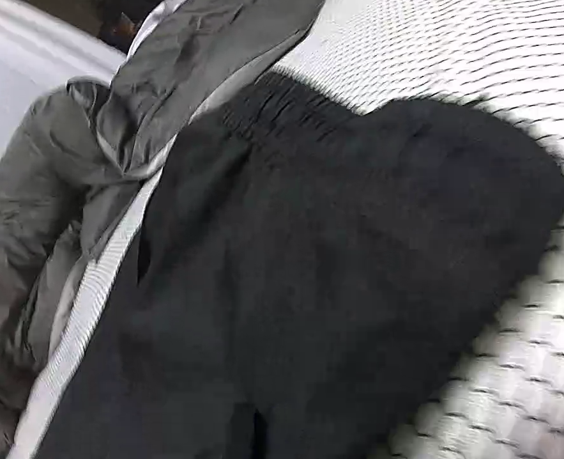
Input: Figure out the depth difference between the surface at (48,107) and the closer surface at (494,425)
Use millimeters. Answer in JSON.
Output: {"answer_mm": 676}
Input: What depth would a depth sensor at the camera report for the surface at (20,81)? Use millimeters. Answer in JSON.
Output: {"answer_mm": 1609}
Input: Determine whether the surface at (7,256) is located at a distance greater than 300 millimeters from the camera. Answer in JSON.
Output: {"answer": true}
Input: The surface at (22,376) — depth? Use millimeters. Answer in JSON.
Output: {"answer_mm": 766}
